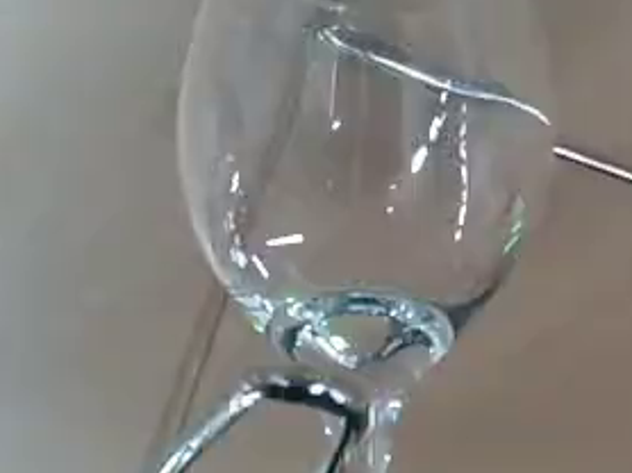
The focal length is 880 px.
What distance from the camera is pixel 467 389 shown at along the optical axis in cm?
50.9

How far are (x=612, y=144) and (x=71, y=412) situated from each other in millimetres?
395

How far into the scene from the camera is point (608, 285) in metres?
0.431

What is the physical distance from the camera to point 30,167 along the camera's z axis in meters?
0.442

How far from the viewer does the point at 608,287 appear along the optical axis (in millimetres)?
433

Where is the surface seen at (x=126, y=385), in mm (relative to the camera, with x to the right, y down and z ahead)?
(-117, 94, 559)

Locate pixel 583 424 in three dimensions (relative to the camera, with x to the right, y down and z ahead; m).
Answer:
(0.163, 0.114, 0.515)

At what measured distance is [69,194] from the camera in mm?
451

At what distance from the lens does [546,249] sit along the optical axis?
42.3 centimetres

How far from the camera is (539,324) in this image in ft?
1.509

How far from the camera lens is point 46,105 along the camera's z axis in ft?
1.359

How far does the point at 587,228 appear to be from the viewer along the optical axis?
1.341 ft

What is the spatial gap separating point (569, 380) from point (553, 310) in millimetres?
61

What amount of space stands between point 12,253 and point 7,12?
5.89 inches

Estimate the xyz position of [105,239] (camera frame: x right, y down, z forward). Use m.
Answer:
(-0.106, 0.003, 0.469)
